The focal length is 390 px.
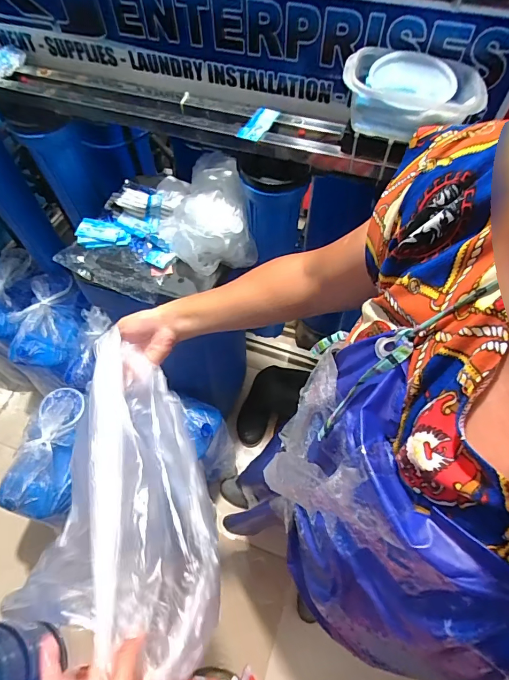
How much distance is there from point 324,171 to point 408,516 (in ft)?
1.847

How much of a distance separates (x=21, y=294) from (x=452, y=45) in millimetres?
1327

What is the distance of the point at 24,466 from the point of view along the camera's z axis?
95.0 cm

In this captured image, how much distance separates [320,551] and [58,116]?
83.4 cm

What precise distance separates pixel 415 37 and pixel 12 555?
68.55 inches

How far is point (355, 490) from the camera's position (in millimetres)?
247

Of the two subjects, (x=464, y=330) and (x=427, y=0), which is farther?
(x=427, y=0)

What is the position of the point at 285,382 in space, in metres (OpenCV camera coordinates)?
(0.117, 0.162, 1.481)

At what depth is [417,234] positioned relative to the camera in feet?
0.865

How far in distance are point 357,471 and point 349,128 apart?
1.681 ft

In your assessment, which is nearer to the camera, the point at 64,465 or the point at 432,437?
the point at 432,437

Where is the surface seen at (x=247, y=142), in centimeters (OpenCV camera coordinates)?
(-1.1, -31.2, 61.3)

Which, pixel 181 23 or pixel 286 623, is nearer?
pixel 181 23

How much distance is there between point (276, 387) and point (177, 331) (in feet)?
3.162

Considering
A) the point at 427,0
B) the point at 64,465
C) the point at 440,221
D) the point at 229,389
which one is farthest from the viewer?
the point at 229,389

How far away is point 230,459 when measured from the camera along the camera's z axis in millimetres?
1260

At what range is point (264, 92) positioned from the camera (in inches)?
26.54

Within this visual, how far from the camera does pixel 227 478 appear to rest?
4.404ft

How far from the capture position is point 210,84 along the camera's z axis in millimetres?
690

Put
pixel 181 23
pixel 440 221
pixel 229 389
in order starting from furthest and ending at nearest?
pixel 229 389, pixel 181 23, pixel 440 221

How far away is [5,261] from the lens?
1.291 meters

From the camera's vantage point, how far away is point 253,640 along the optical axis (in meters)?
1.119

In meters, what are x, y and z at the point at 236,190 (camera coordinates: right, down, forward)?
(-0.034, -0.281, 0.733)
